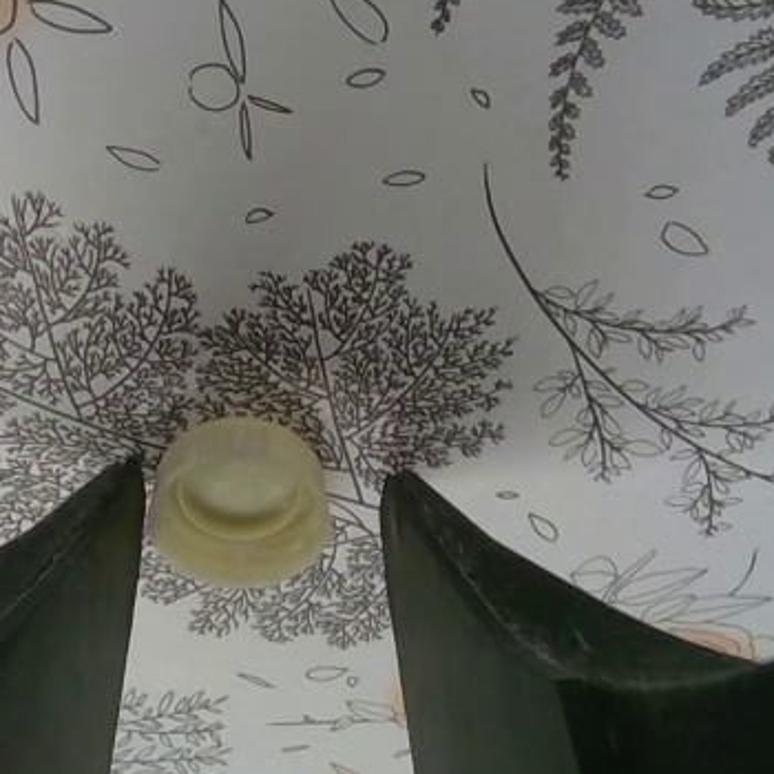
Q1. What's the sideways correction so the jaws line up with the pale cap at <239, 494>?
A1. left by 0.3 cm

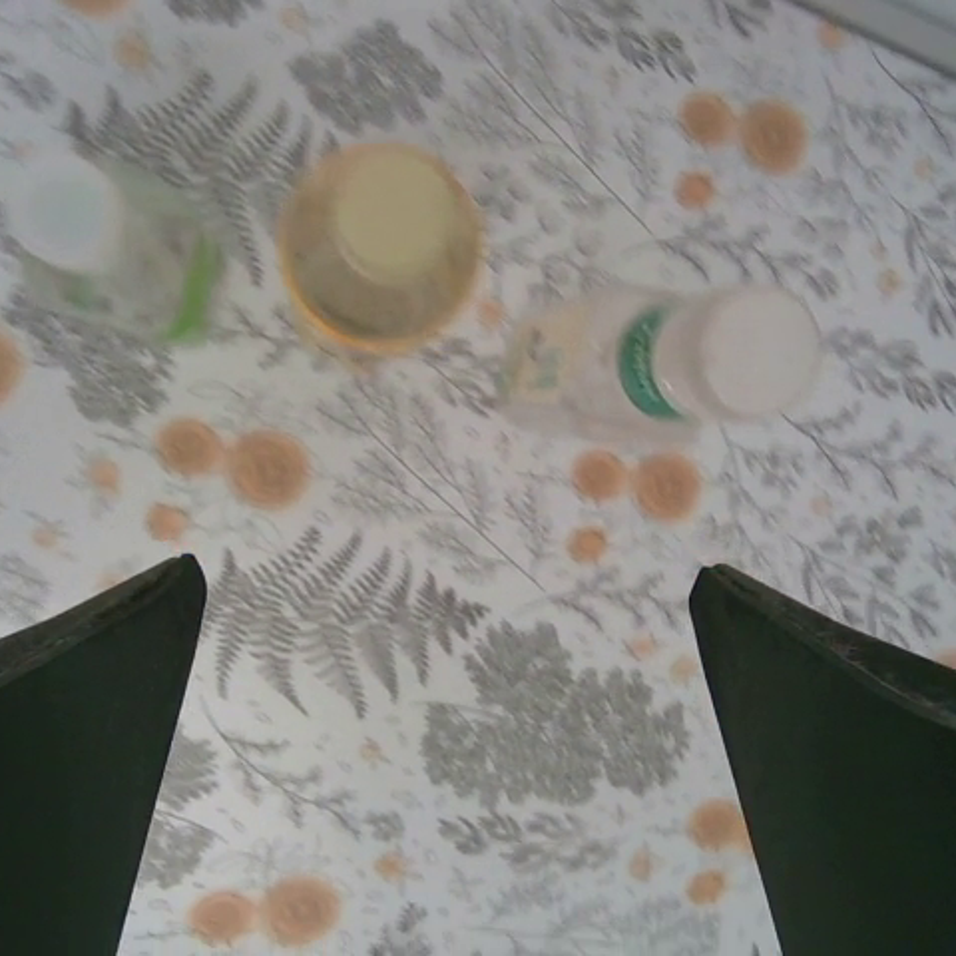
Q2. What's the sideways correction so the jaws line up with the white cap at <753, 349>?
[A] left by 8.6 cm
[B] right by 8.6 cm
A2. [B]

